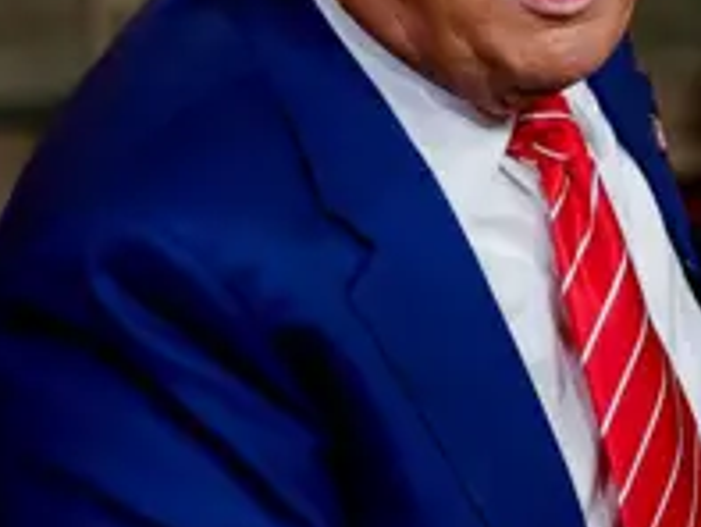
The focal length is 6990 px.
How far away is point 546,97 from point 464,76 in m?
0.11

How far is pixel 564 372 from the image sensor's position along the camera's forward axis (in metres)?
3.43

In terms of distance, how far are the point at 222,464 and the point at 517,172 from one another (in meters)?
0.39

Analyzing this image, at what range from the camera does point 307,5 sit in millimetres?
3386

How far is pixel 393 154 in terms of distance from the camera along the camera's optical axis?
331 cm

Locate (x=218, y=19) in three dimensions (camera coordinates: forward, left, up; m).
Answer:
(3.38, 0.06, 0.12)

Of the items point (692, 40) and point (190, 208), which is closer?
point (190, 208)

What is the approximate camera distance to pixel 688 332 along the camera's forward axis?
12.2 feet

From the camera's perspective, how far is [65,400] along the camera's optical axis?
3148mm

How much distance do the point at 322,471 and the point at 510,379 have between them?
123 millimetres

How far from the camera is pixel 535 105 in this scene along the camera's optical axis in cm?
349

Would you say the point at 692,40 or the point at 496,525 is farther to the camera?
the point at 692,40

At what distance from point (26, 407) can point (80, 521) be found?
0.21 feet

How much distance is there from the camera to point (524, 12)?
335 cm

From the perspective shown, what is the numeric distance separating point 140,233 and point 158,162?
0.07 metres

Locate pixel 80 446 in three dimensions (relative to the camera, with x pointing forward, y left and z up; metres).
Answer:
(3.14, 0.12, -0.08)

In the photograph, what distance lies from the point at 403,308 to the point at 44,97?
4570 millimetres

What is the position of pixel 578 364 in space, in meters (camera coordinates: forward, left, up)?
(3.44, -0.11, -0.05)

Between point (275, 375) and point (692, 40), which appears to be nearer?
point (275, 375)

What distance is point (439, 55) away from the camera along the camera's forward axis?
3371mm

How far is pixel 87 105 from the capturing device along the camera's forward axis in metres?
3.32
